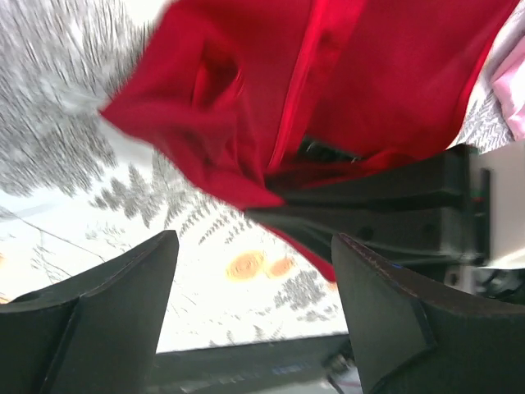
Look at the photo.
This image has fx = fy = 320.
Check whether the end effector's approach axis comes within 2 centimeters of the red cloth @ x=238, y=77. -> Nope.
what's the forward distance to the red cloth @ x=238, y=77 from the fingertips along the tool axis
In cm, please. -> 6.6 centimeters.
